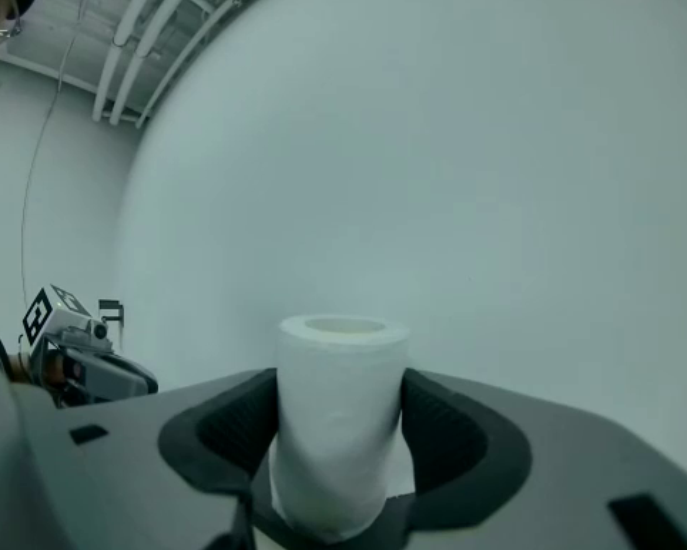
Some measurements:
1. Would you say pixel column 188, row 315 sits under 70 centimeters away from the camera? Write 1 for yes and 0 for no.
1
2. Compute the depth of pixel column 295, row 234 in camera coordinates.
20 centimeters
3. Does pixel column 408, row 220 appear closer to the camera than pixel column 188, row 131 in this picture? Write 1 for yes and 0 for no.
1
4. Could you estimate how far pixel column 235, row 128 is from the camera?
29 centimeters
